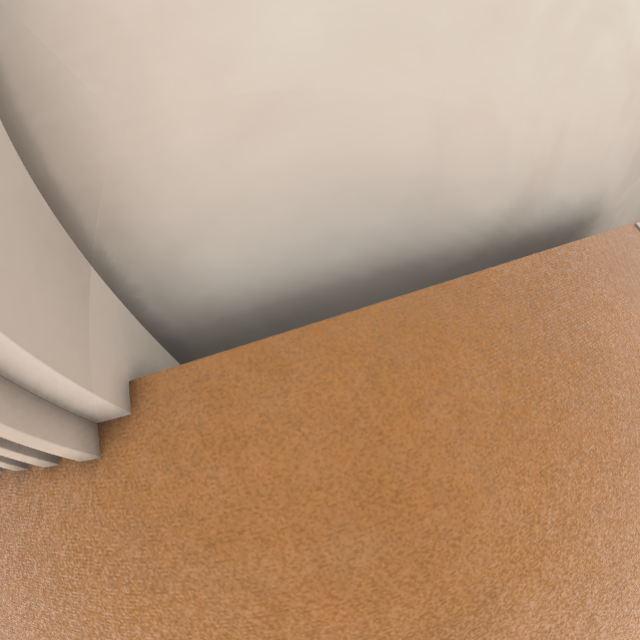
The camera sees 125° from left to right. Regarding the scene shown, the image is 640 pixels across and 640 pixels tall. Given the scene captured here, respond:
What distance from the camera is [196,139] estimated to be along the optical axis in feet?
0.778

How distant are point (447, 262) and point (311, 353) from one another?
1.494 feet

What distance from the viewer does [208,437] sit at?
0.246m

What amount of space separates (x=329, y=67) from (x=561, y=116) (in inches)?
18.09

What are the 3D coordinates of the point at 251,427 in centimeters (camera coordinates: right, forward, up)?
(-6.3, 25.2, -9.9)

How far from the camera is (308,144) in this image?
28.8 centimetres

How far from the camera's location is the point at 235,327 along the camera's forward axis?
530 millimetres

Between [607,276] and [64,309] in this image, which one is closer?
[64,309]

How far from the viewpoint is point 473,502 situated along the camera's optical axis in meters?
0.208

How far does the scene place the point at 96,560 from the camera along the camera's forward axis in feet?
0.539

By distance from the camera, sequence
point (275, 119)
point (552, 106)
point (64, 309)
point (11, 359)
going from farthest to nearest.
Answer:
point (552, 106)
point (275, 119)
point (64, 309)
point (11, 359)

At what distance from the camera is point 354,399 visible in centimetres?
26.6

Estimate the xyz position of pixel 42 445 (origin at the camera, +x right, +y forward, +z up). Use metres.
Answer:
(-0.245, 0.160, -0.111)

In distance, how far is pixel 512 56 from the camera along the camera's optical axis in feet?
0.712

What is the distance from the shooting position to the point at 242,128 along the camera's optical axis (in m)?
0.246

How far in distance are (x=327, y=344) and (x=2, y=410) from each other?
306 mm

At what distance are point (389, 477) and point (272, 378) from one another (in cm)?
14.3

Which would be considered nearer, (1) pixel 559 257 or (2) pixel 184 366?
(2) pixel 184 366

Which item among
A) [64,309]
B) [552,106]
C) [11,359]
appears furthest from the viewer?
[552,106]

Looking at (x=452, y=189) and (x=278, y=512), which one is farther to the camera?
(x=452, y=189)

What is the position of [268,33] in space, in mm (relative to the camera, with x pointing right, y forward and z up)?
(-46, 169, 254)

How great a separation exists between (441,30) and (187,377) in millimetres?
471

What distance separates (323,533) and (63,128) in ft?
1.431
